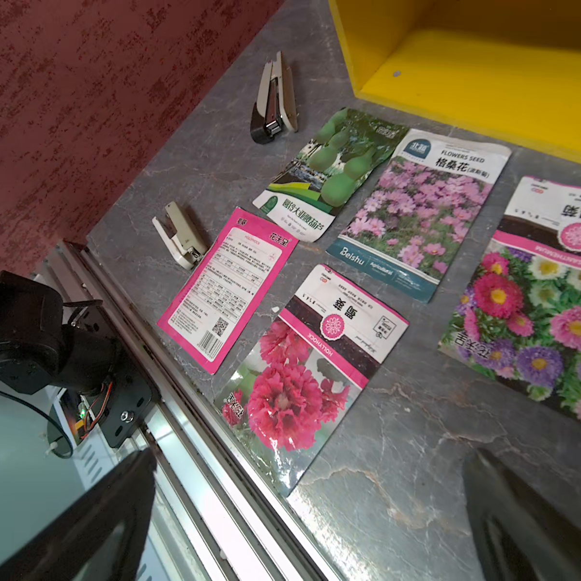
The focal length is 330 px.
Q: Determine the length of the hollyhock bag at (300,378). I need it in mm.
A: Around 176 mm long.
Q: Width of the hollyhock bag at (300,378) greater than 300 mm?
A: no
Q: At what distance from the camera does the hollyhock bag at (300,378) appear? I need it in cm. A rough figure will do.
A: Around 31 cm.
